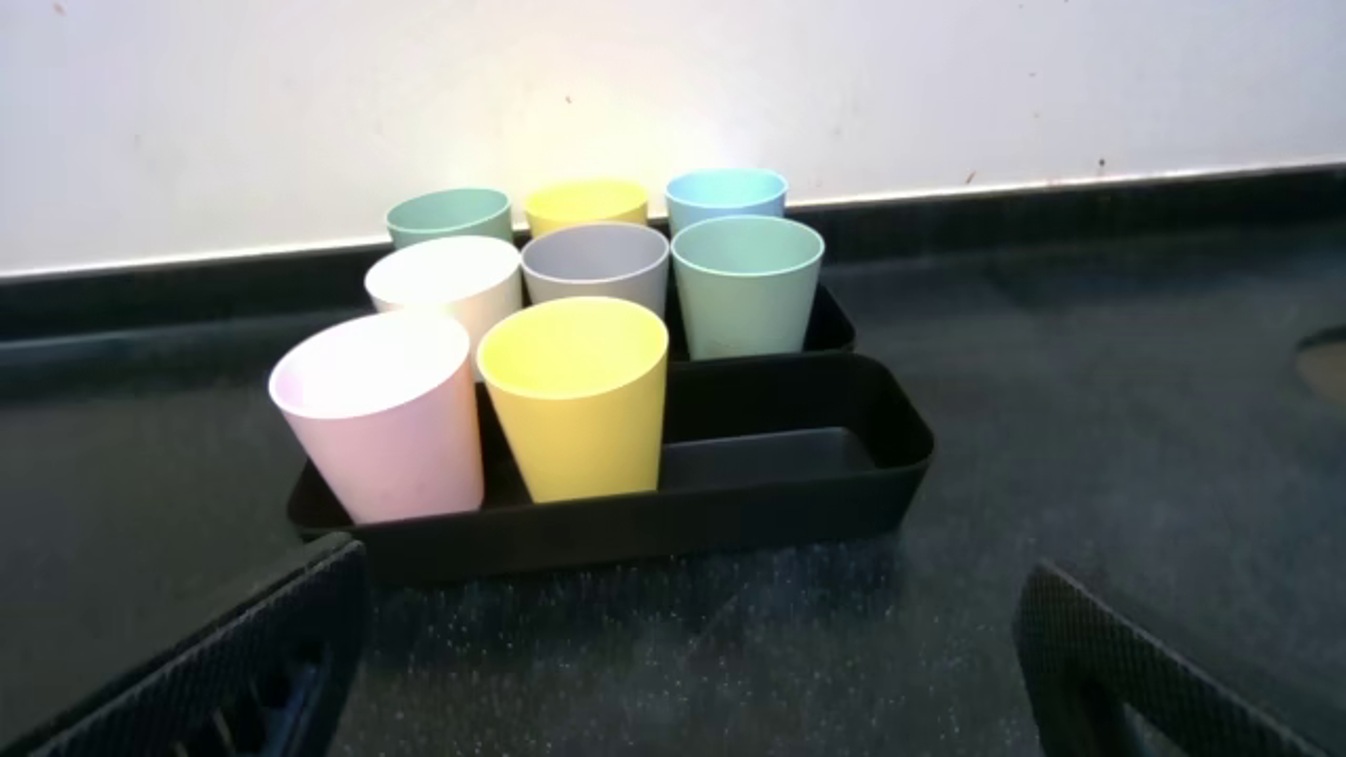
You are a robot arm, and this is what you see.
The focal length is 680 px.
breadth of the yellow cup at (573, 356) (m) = 0.066
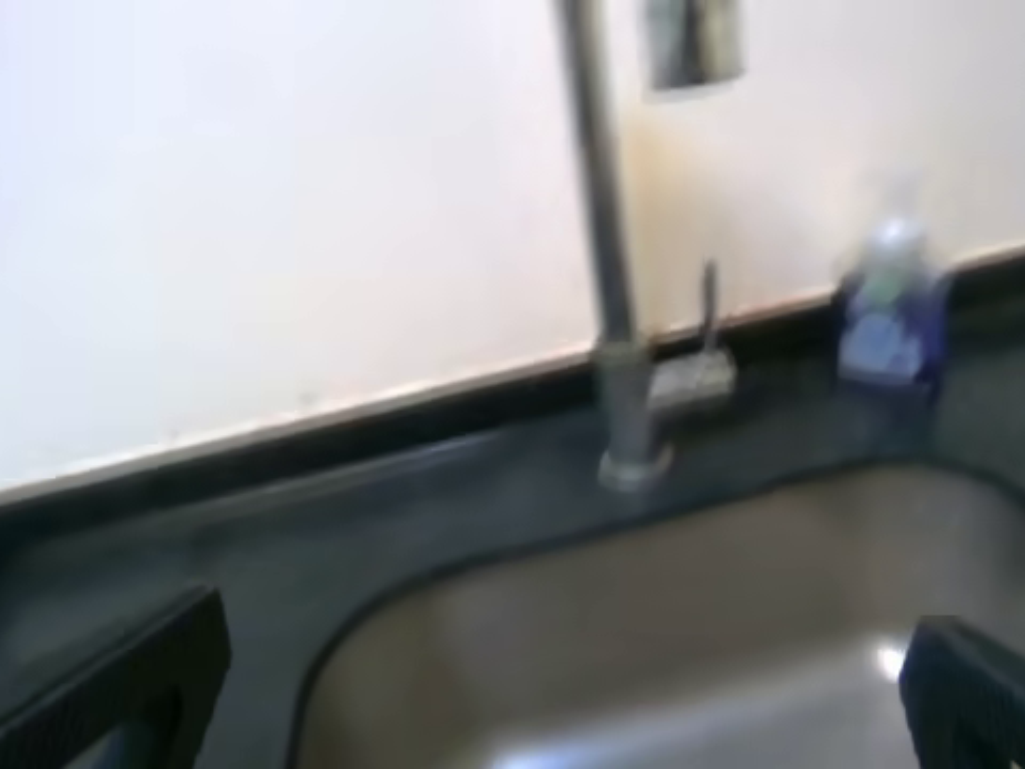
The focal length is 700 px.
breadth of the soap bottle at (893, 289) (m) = 0.070
